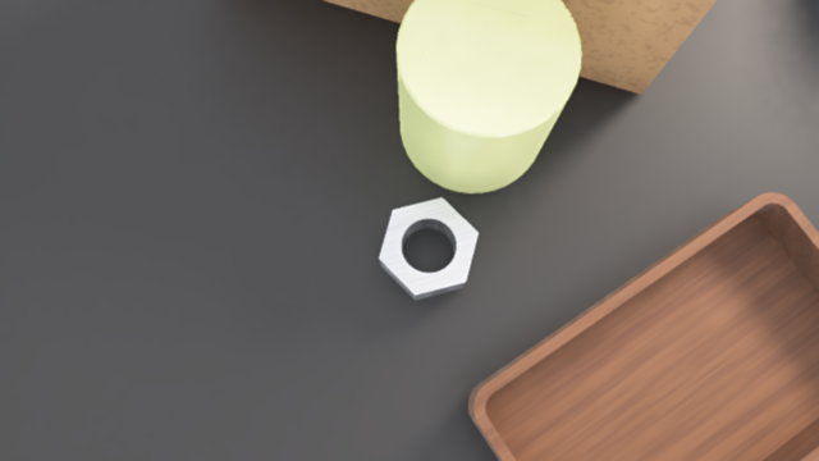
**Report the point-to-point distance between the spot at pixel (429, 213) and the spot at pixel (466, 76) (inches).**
about 2.3 in

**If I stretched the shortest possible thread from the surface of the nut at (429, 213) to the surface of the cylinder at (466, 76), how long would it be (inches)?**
about 0.3 in

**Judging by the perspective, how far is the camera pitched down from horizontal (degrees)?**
about 78°

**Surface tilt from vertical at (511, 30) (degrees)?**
about 90°

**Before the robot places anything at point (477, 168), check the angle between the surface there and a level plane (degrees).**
about 90°

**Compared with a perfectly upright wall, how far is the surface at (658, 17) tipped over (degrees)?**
about 0°

